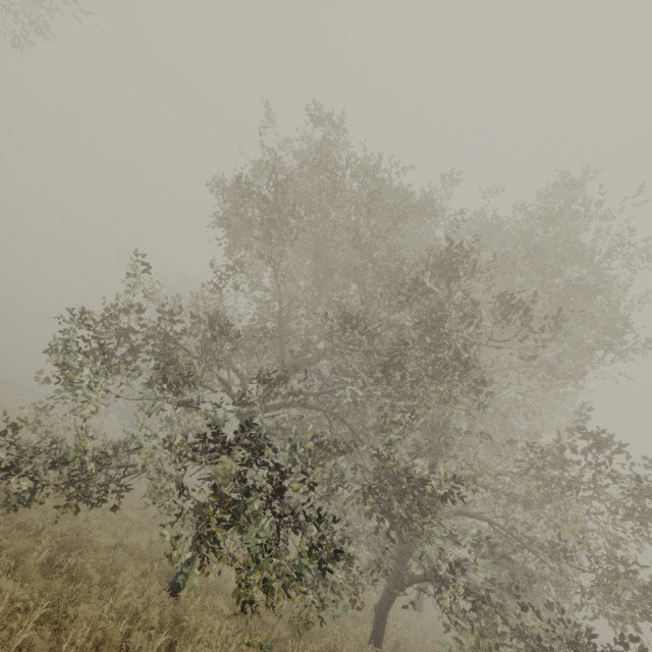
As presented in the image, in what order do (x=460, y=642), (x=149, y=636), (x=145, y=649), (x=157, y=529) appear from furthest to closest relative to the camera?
(x=157, y=529) → (x=460, y=642) → (x=149, y=636) → (x=145, y=649)

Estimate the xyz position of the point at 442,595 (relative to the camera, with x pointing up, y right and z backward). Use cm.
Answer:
(-847, 366, -1024)

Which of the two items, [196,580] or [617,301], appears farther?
[617,301]

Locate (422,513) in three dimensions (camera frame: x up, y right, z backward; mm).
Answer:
(-4315, 2210, -7484)

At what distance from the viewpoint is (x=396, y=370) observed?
776 cm

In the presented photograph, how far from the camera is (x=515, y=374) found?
65.6 ft

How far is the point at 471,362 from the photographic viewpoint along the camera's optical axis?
24.0 ft

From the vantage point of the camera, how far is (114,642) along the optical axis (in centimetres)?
527

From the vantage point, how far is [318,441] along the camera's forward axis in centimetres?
732

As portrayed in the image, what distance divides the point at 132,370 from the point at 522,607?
10.5 m

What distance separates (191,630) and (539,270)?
13.1m

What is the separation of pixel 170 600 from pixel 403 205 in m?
12.0

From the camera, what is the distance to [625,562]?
7.40 meters

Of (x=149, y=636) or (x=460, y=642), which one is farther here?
(x=460, y=642)

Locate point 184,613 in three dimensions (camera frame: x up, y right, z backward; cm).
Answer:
(-607, -298, -688)

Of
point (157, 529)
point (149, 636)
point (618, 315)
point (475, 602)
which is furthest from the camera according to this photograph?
point (157, 529)

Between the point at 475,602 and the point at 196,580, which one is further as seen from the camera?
the point at 475,602

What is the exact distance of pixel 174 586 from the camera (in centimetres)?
812

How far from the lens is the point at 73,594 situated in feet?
19.1

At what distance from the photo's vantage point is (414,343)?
725 centimetres

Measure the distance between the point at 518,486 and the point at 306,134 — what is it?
11222 mm
